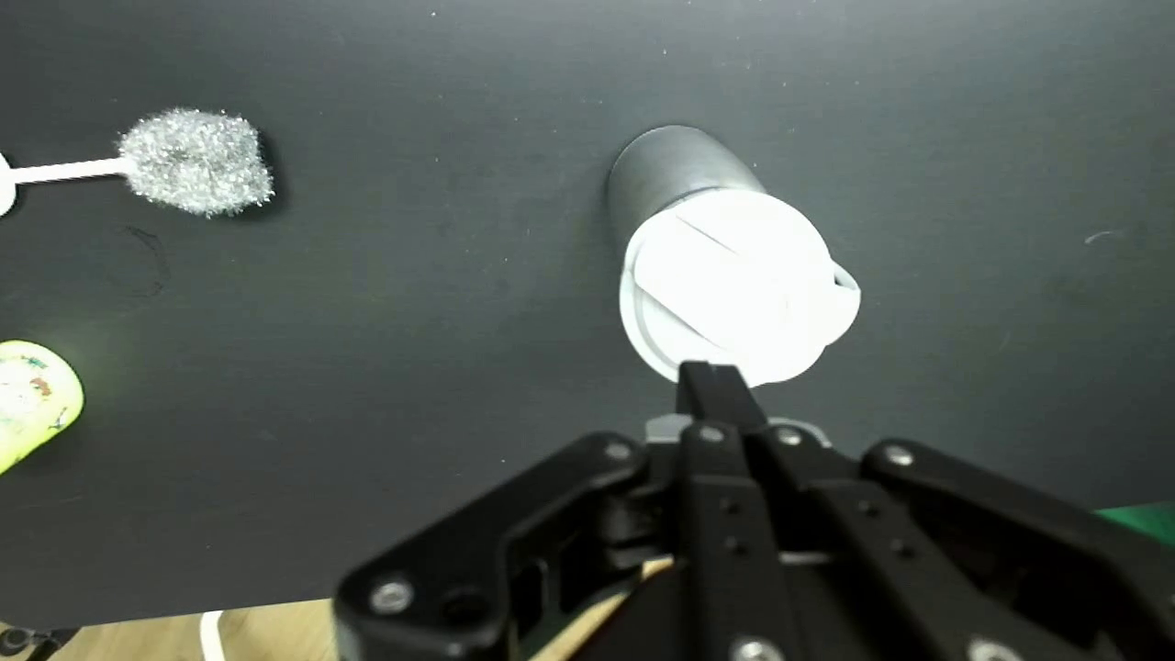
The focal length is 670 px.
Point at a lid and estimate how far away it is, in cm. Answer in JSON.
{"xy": [740, 296], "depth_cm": 26.8}
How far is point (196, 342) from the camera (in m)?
0.547
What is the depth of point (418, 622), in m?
0.082
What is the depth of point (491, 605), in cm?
8.7
